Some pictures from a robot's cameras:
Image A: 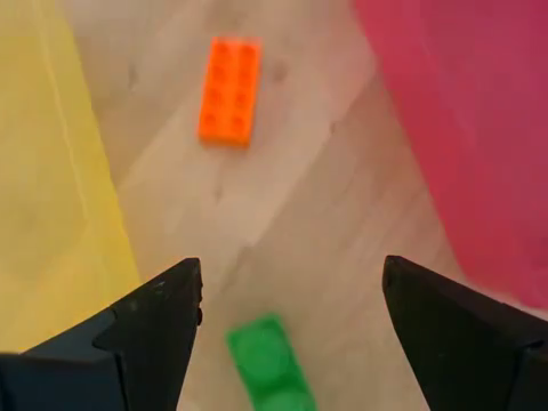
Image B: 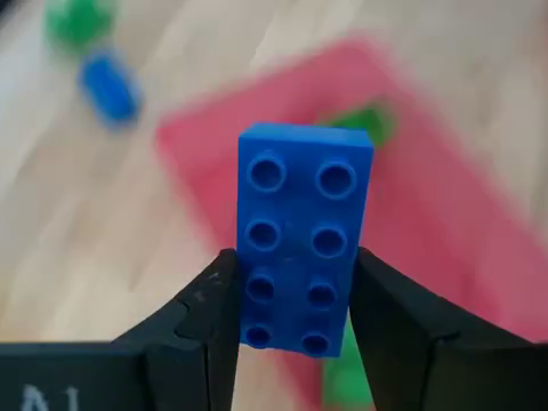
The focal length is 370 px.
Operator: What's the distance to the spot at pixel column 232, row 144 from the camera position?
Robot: Around 32.1 cm.
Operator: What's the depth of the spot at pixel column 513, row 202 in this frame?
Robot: Around 31.7 cm.
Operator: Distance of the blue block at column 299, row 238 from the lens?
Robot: Around 9.5 cm.
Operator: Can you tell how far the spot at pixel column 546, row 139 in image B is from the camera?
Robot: Around 34.2 cm.
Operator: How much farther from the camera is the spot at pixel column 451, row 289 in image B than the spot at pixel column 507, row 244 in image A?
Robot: 5.9 cm.
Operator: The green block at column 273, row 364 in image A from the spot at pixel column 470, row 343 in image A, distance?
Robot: Around 12.6 cm.
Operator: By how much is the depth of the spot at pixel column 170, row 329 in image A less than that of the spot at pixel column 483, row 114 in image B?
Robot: 27.2 cm.
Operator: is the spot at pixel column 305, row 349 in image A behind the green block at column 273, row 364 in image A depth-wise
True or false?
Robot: True.
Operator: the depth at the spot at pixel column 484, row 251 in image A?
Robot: Around 22.6 cm.
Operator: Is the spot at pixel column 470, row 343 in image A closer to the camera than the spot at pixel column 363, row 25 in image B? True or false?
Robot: True.
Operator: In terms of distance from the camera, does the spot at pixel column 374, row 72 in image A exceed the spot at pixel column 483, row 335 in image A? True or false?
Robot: True.
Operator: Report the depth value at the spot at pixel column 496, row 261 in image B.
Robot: Around 28.3 cm.
